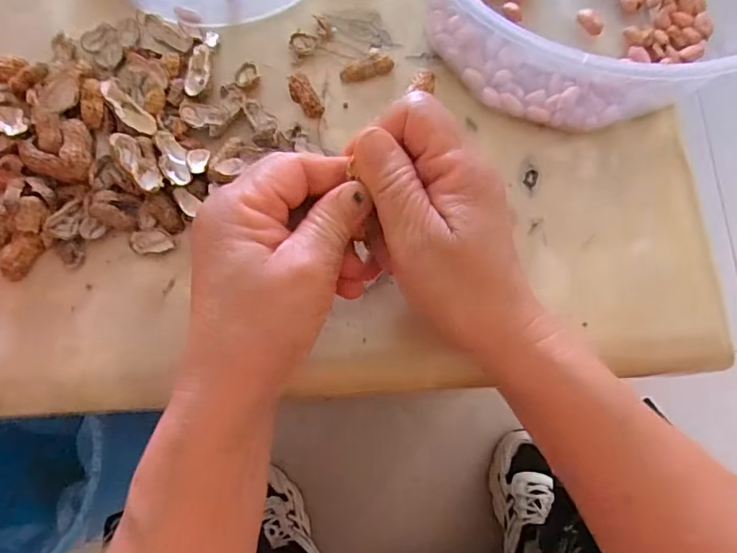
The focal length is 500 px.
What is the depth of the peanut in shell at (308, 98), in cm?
29.8
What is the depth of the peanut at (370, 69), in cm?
30.6
